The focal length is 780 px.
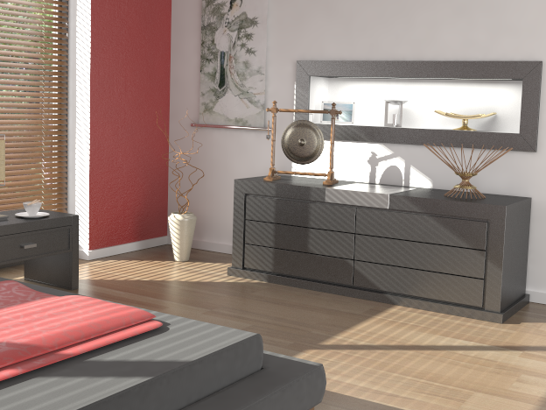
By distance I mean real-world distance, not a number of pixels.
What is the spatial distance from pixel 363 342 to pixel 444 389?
63 cm

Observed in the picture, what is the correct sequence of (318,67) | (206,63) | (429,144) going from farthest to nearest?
(206,63) → (318,67) → (429,144)

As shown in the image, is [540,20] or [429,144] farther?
[429,144]

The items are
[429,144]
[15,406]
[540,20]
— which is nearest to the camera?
[15,406]

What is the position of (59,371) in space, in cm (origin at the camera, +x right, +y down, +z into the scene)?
(-60, 47, 223)

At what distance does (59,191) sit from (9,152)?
19.5 inches

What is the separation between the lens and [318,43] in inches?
199

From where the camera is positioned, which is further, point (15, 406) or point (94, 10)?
point (94, 10)

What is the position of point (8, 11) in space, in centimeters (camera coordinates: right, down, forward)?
(-160, -117, 472)

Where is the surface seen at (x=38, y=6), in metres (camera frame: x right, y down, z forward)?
(-1.48, -1.25, 4.88)

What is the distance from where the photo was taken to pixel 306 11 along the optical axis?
507cm

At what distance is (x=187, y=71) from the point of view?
18.5 feet

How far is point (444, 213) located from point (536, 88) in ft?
3.03

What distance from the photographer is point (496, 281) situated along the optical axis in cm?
399

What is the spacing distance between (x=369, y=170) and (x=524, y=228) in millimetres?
1083

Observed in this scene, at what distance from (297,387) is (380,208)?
1.92 m

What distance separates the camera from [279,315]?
4.01m

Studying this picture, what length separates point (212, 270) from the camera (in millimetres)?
5029

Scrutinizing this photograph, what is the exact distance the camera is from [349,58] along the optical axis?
493 cm

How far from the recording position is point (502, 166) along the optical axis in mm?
4468

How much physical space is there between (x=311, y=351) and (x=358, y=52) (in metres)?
2.21

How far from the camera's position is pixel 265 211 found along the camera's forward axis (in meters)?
4.72

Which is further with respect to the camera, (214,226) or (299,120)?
(214,226)
